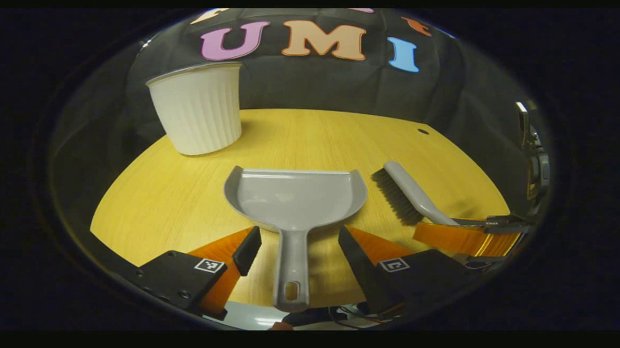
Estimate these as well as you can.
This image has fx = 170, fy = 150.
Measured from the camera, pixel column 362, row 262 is 3.7 in away.
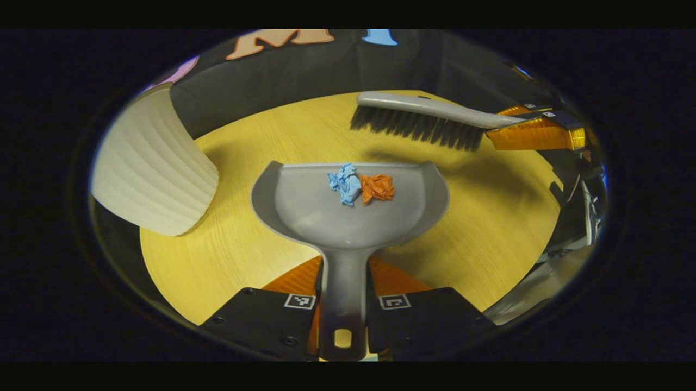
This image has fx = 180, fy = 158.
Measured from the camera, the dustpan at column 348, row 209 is 7.6 in away.
